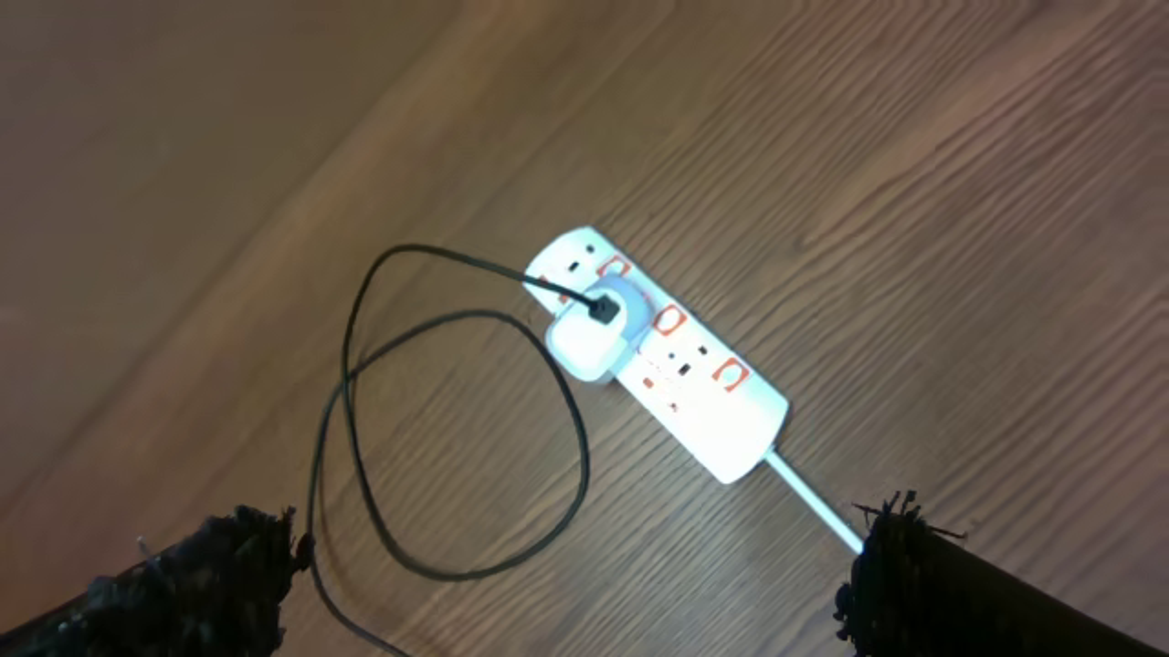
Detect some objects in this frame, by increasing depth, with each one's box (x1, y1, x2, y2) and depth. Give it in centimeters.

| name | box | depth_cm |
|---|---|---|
| white power strip | [524, 226, 862, 553] | 37.4 |
| white usb charger | [546, 274, 652, 383] | 37.5 |

